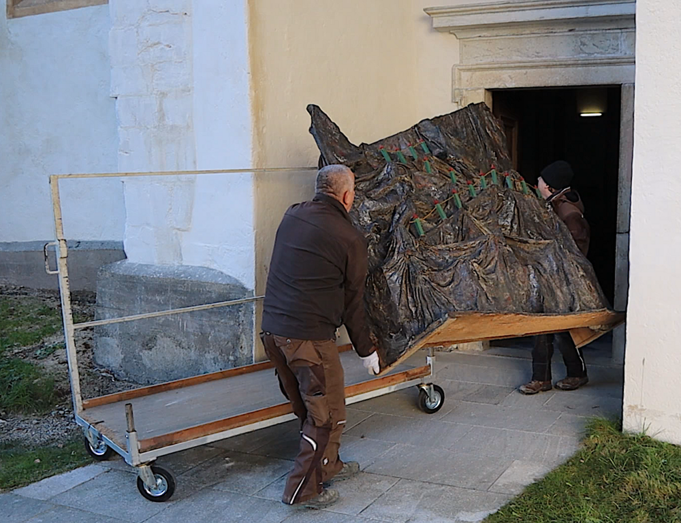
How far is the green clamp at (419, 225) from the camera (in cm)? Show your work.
Edges: (415, 216), (422, 236)
Actual size ≈ 12.6 cm
Size in the image = √((422 - 415)² + (236 - 216)²) = 21 px
Focal length ≈ 760 px
Distance = focal length × actual size / size in the image = 760 × 12.6 / 21 = 456.0 cm
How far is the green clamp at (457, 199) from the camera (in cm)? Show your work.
Edges: (453, 188), (460, 208)
Actual size ≈ 13.4 cm
Size in the image = √((460 - 453)² + (208 - 188)²) = 21 px
Distance = focal length × actual size / size in the image = 760 × 13.4 / 21 = 485.0 cm
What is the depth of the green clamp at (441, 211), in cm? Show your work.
Edges: (435, 200), (444, 219)
Actual size ≈ 12.9 cm
Size in the image = √((444 - 435)² + (219 - 200)²) = 21 px
Distance = focal length × actual size / size in the image = 760 × 12.9 / 21 = 466.9 cm
